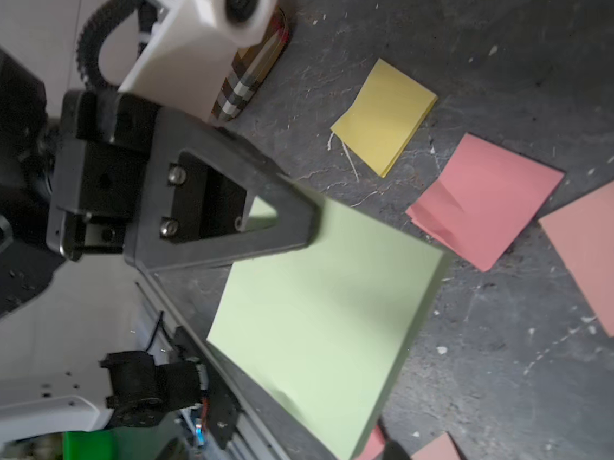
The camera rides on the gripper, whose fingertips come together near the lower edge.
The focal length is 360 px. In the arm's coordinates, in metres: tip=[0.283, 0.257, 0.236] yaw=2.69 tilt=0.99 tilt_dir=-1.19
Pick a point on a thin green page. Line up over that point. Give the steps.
Thin green page: pixel (322, 313)
Spot straight below the gripper: (541, 363)
Error right in the image ≈ -0.022 m
Error up in the image ≈ 0.033 m
Image right, in the arm's axes = (cos(yaw), sin(yaw)) = (cos(2.69), sin(2.69)) = (-0.900, 0.436)
Image up, in the arm's axes = (-sin(yaw), cos(yaw)) = (-0.436, -0.900)
Move = error right × image right + error up × image up = -0.022 × (-0.900, 0.436) + 0.033 × (-0.436, -0.900) = (0.005, -0.039) m
Goal = tip + move = (0.283, 0.257) + (0.005, -0.039) = (0.288, 0.218) m
Length of the move = √(0.005² + (-0.039)²) = 0.039 m
Already lined up (within 0.02 m)? 0.039 ≥ 0.02, so no
